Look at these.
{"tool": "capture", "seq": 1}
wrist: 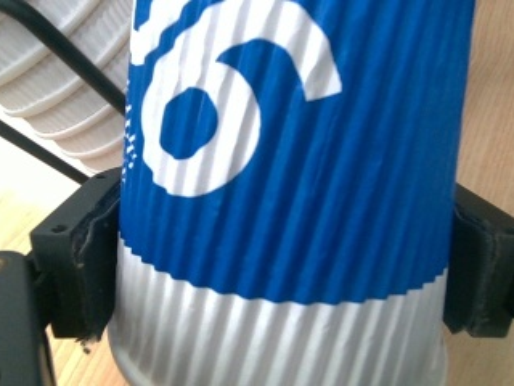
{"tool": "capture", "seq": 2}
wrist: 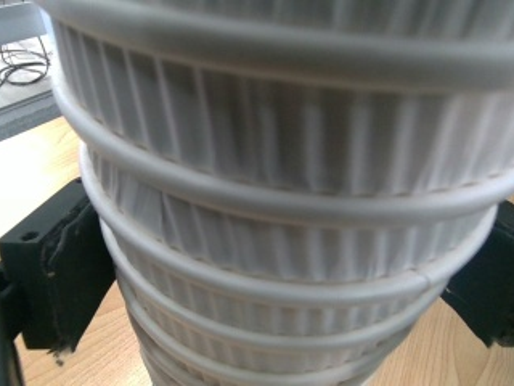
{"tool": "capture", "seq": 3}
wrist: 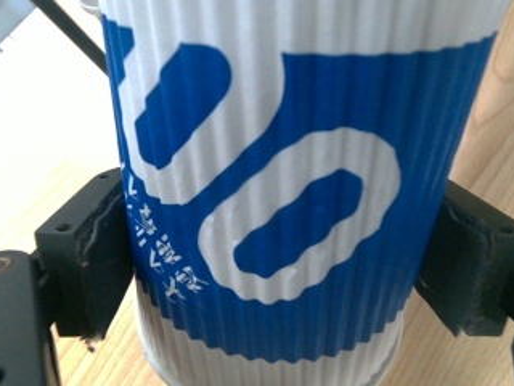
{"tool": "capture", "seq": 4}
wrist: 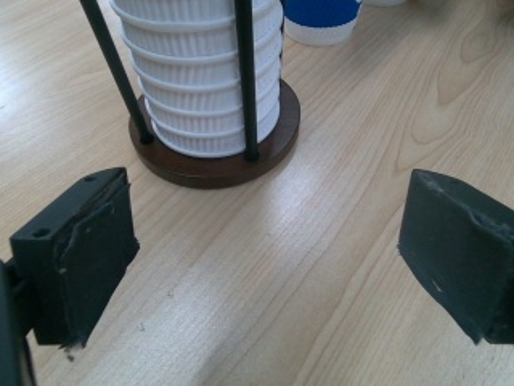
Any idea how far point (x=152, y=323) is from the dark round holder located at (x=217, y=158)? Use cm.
about 9.2 centimeters
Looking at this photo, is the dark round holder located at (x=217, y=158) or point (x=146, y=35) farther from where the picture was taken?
the dark round holder located at (x=217, y=158)
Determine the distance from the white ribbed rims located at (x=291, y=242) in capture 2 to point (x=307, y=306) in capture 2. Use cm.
about 1.0 centimeters
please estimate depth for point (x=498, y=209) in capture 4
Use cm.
about 8.0 centimeters
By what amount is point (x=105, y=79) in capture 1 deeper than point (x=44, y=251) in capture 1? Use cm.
about 5.3 centimeters
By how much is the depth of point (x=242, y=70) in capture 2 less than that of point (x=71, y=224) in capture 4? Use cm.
4.1 centimeters
